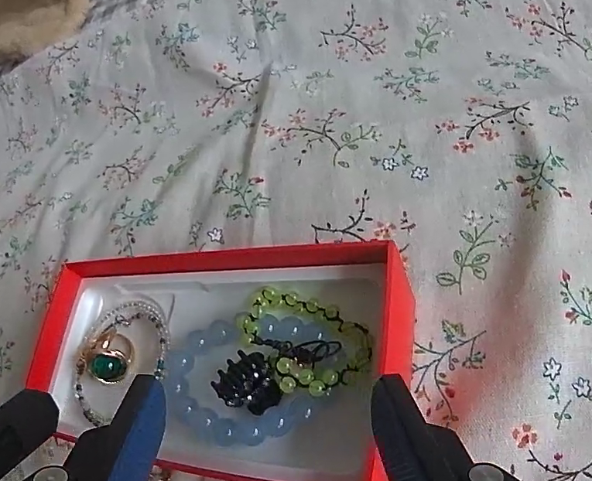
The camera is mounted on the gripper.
depth of point column 277, row 417 (centimeters): 17.0
camera-to-point column 419, row 291 distance (centimeters): 22.7
Distance (point column 297, row 369, point column 277, row 417) (centimeters): 2.0
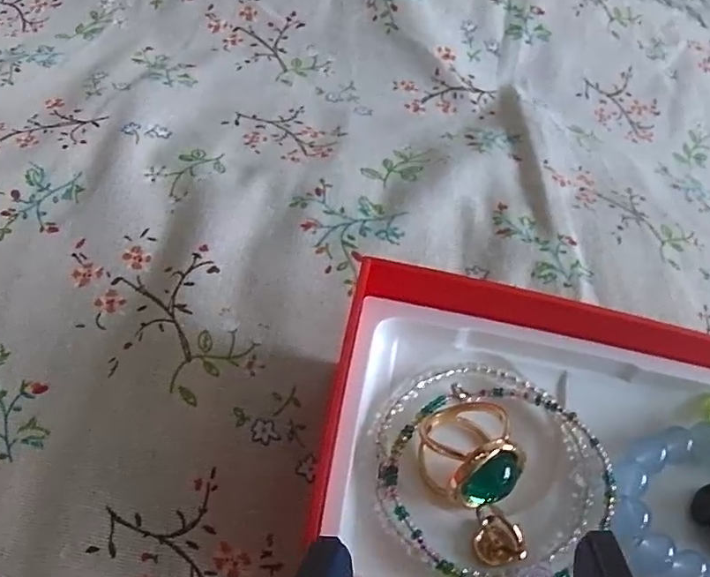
depth of point column 230, row 46 (centimeters): 35.6
camera-to-point column 42, row 61 distance (centimeters): 31.6
Distance (point column 230, row 46, point column 69, row 354) (centimeters): 22.3
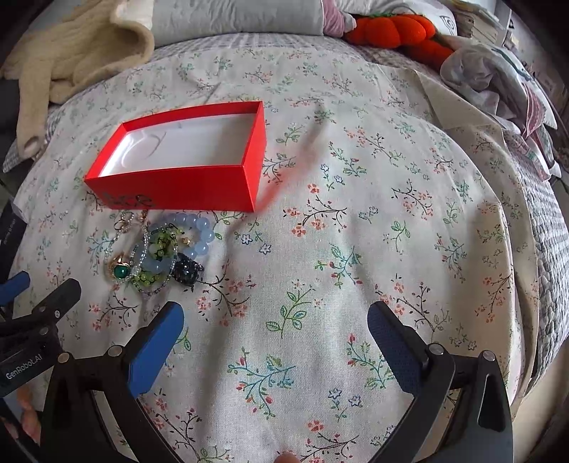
depth of point column 330, row 372 (centimeters): 13.5
camera-to-point column 237, row 316 distance (centimeters): 14.9
Distance (point column 343, row 406, point column 341, row 156) (centimeters): 24.1
